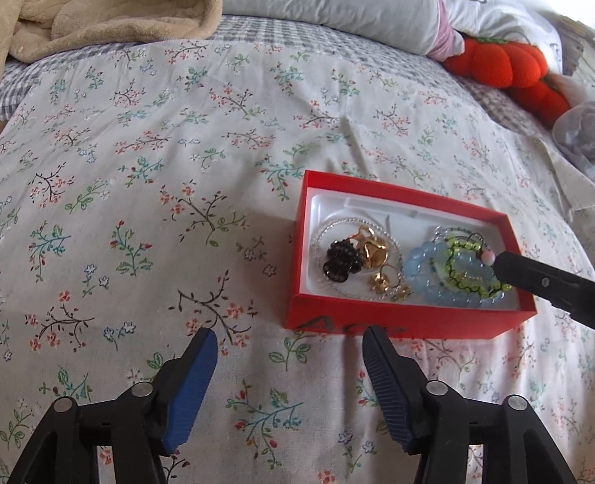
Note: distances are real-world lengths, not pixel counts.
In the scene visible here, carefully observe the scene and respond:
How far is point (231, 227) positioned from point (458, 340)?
20.2 centimetres

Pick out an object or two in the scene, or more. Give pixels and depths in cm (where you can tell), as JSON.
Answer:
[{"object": "green bead bracelet", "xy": [464, 263]}, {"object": "red box", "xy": [406, 325], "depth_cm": 16.9}, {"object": "pale blue bead bracelet", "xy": [421, 263]}]

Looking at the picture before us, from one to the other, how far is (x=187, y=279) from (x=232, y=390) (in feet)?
0.26

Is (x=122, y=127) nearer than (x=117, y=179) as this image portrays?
No

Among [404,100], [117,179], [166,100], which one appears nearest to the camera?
[117,179]

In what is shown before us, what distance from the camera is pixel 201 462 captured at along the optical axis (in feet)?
0.42

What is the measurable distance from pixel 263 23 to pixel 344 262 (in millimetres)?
595

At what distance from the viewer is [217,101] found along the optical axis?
349mm

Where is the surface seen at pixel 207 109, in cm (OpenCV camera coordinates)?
(-11.7, -17.6, 33.9)

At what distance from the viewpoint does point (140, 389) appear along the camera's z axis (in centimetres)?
6.8

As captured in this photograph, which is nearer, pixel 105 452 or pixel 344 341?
pixel 105 452

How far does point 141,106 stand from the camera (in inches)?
12.80

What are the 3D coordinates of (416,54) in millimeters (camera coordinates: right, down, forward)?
(310, -491, 588)

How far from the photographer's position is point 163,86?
1.119ft

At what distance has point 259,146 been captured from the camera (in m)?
0.29

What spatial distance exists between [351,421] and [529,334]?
204mm

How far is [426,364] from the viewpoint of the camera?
17.8cm

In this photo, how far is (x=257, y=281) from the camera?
201 millimetres
